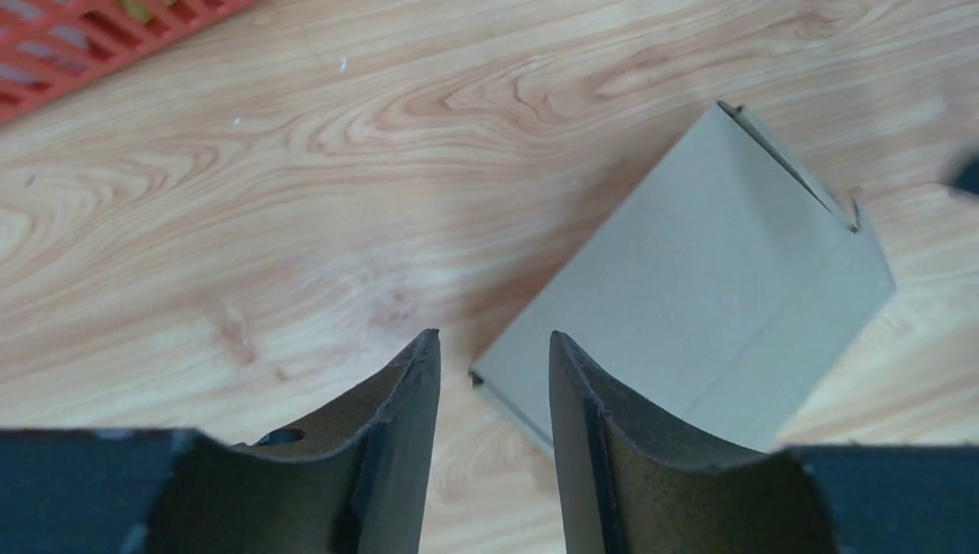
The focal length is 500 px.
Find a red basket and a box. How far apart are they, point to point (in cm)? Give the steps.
Red basket: at (69, 39), depth ≈ 21.6 cm
Box: at (718, 293), depth ≈ 23.3 cm
Offset across the image ≈ 31.1 cm
Depth offset = 23.3 - 21.6 = 1.7 cm
Distance = sqrt(offset across the image^2 + depth offset^2) = sqrt(31.1^2 + 1.7^2) = 31.1 cm
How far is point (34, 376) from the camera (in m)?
0.266
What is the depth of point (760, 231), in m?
0.234
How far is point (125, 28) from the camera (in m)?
0.222
